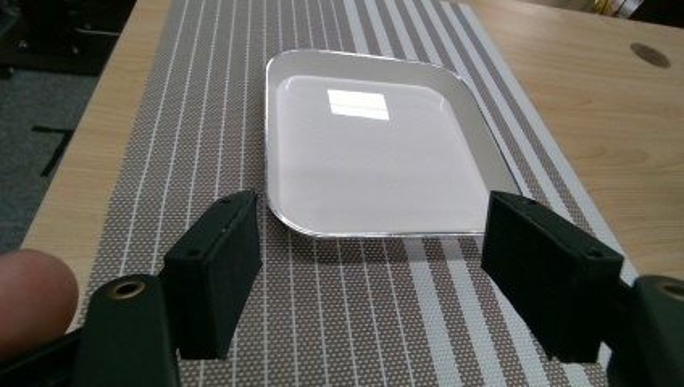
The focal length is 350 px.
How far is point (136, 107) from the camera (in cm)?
21.4
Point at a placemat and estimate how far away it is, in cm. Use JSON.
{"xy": [378, 312], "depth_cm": 17.1}
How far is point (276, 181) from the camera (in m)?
0.199
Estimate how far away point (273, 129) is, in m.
0.220
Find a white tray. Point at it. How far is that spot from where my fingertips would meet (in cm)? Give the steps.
Where the fingertips would meet: at (372, 216), depth ≈ 11.4 cm
White tray: at (386, 165), depth ≈ 22.6 cm
Ahead = object depth - fingertip depth = 22.6 - 11.4 = 11.2 cm
Right of the fingertips ≈ 1.9 cm
Down from the fingertips ≈ -2.6 cm
Total distance = √(ahead² + right² + down²) = √(11.2² + 1.9² + (-2.6)²) = 11.7 cm
